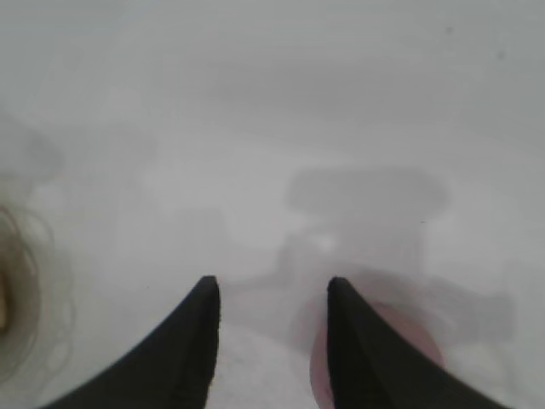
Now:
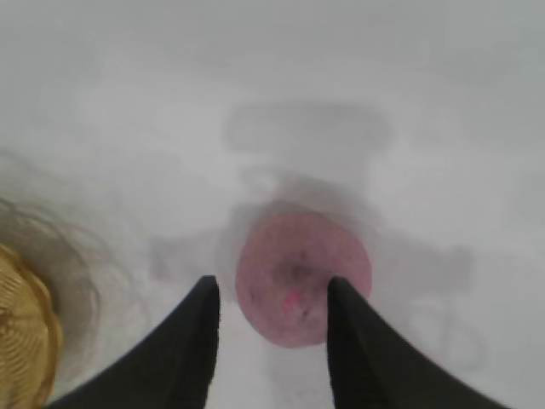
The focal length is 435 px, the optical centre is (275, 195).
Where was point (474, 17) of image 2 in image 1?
[517, 111]
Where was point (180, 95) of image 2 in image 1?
[249, 199]
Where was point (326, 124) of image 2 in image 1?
[384, 218]
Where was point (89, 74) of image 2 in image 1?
[171, 187]
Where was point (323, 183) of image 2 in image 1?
[386, 274]
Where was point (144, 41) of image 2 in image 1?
[216, 156]
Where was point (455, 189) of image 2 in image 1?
[521, 275]
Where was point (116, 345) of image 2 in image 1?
out of view
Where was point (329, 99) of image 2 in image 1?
[385, 194]
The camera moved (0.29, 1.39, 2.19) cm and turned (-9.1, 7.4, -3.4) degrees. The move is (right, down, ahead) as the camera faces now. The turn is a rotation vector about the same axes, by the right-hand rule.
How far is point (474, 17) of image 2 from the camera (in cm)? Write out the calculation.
Match in image 1: (517, 111)
Lens distortion: small
With the camera's turn undone = (517, 111) rotated by (9.1, -7.4, 3.4) degrees = (462, 57)
Shift in y = 57 - 17 = 40 px
Pixels from centre = 57 - 195 = -138 px
Depth = (focal length * move down - pixels from centre * move ahead) / shift = (435 * 1.39 - (-138) * 2.19) / 40 = (604.65 - (-302.22)) / 40 = 906.87 / 40 = 22.7 cm
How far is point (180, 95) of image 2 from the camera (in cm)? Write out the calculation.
Match in image 1: (249, 199)
Lens distortion: small
With the camera's turn undone = (249, 199) rotated by (9.1, -7.4, 3.4) degrees = (193, 126)
Shift in y = 126 - 95 = 31 px
Pixels from centre = 126 - 195 = -69 px
Depth = (focal length * move down - pixels from centre * move ahead) / shift = (435 * 1.39 - (-69) * 2.19) / 31 = (604.65 - (-151.11)) / 31 = 755.76 / 31 = 24.4 cm
